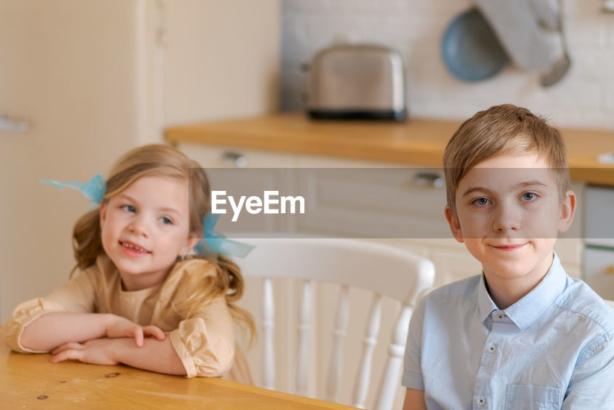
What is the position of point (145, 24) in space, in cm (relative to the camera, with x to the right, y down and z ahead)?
(-43, -48, 262)

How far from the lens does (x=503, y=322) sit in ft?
4.12

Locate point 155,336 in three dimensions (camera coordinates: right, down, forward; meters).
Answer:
(-0.21, 0.18, 1.34)

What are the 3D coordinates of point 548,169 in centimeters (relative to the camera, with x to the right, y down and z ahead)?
(31, -5, 126)

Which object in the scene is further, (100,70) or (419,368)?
(100,70)

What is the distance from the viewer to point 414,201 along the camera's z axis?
7.79ft

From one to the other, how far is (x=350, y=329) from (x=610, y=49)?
1.04 metres

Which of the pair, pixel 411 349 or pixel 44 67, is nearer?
pixel 411 349

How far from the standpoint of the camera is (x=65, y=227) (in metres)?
2.82

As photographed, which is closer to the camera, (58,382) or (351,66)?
(58,382)

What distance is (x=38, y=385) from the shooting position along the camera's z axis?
1229 mm

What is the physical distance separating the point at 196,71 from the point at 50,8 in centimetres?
43

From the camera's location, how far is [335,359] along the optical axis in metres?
1.55

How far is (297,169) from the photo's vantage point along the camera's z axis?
2542 mm

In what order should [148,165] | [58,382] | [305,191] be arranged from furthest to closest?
[305,191]
[148,165]
[58,382]

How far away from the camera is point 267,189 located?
8.46 ft

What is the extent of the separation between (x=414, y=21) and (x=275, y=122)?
53 cm

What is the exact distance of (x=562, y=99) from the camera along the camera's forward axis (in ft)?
8.94

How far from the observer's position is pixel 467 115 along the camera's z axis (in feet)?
9.48

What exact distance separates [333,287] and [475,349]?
126 cm

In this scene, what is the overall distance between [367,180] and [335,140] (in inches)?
5.2

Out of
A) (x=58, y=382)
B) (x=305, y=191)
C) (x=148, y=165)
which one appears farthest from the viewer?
(x=305, y=191)

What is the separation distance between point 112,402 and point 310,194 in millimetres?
1430
